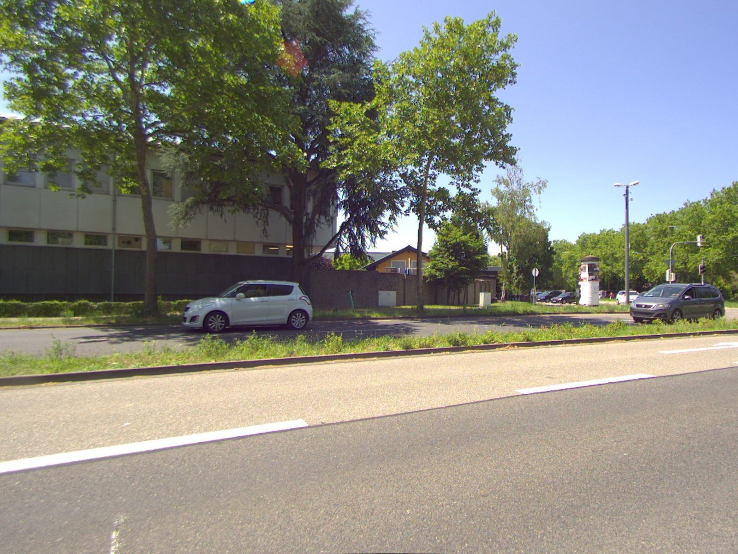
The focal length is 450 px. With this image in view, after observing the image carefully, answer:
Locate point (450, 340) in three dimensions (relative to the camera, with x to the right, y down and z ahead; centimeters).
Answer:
(185, 138, 1019)

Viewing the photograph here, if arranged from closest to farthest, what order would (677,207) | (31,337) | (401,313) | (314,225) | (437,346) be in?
(437,346) < (31,337) < (401,313) < (314,225) < (677,207)

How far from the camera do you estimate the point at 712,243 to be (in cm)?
6207

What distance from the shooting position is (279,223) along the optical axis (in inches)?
1100

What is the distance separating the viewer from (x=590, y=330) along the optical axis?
12374 mm

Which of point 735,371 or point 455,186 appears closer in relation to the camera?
point 735,371

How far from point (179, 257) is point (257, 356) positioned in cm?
1991

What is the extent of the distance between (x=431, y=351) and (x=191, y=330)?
7.18 m

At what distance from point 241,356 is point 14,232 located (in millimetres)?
24173

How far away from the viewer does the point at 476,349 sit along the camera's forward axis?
385 inches

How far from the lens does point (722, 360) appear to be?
8.48 meters

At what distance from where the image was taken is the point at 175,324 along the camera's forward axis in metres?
14.5

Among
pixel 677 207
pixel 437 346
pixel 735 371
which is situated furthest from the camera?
pixel 677 207

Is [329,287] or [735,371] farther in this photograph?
[329,287]

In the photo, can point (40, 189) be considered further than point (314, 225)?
No

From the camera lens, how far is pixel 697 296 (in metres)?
19.1

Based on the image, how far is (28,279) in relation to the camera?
23014mm

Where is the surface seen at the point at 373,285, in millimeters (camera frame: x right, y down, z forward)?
(375, 524, 31430)

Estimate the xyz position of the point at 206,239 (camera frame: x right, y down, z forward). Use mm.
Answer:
(-9283, -2051, 26682)

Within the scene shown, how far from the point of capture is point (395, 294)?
110 feet

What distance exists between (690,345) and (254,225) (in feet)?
74.1

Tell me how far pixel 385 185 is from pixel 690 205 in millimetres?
67797

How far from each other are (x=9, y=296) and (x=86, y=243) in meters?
3.97
